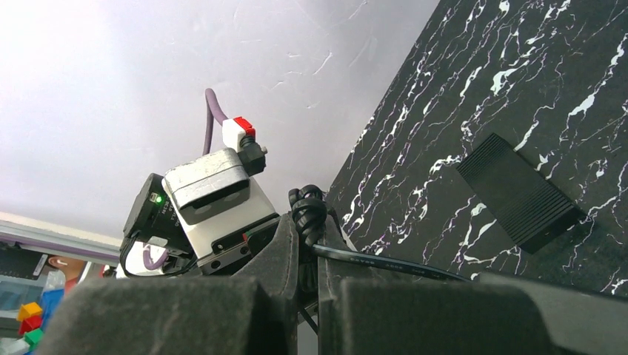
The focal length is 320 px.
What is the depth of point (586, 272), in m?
0.30
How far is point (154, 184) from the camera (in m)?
0.25
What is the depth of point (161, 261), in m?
0.35
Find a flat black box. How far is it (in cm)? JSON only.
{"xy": [518, 191], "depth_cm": 35.5}
